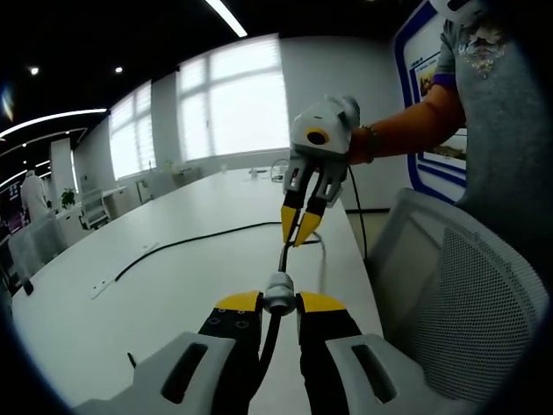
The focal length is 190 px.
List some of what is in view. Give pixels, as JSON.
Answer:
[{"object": "cable gland", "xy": [279, 294]}, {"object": "mesh chair", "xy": [468, 296]}]

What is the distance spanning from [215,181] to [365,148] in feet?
4.72

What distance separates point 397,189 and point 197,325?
2.74m

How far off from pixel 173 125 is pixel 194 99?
61.7 centimetres

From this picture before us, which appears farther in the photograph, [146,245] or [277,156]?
[277,156]

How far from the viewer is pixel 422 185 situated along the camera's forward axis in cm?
166.1

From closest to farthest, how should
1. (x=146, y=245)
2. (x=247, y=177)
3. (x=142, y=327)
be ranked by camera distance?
(x=142, y=327) → (x=146, y=245) → (x=247, y=177)

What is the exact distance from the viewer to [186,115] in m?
2.68

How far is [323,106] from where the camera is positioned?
19.9cm

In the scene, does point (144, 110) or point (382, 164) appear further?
point (144, 110)

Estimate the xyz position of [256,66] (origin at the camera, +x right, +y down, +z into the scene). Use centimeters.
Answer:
(-29.6, -210.0, 216.6)

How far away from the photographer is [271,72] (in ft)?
7.08

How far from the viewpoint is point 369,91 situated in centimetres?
188.5

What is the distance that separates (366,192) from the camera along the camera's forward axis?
2381mm

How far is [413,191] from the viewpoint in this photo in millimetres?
261

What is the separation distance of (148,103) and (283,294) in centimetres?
436.4

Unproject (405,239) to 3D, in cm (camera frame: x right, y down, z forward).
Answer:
(22.2, 5.4, 26.2)

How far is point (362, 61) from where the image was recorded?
1747mm
